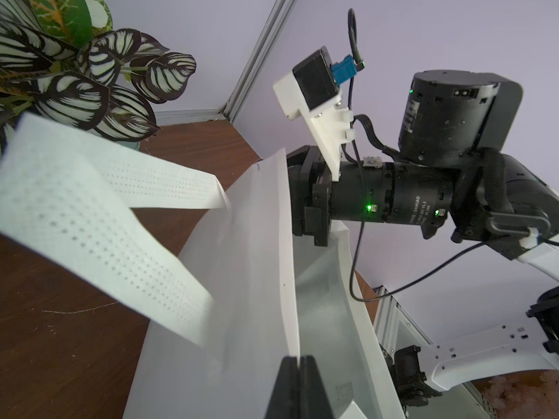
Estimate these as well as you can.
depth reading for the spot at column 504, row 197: 17.0 cm
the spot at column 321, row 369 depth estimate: 27.7 cm
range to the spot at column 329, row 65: 18.4 cm
